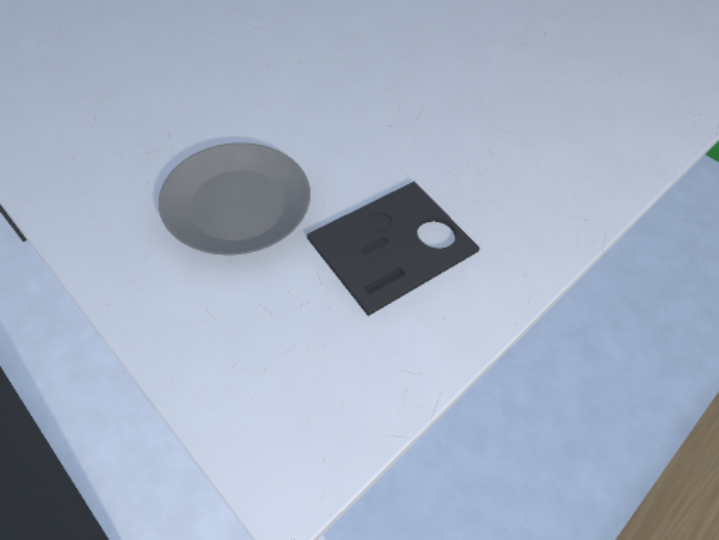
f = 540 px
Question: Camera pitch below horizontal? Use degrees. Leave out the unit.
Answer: 56

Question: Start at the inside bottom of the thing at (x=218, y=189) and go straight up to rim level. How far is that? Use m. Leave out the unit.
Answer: 0.017

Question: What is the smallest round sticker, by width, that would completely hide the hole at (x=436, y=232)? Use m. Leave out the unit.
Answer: 0.046

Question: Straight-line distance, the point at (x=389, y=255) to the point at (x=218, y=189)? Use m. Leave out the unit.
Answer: 0.230

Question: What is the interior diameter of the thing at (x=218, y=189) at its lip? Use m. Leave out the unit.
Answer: 0.172

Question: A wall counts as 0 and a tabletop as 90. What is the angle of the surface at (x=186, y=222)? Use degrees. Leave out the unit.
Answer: 63

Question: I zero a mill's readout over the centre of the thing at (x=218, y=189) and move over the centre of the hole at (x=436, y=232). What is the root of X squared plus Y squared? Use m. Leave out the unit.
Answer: 0.243

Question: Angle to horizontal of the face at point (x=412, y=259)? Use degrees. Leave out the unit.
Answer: 0

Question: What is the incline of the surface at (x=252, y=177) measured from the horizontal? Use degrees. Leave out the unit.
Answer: 2

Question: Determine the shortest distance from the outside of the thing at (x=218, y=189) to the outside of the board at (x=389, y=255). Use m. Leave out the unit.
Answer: 0.016

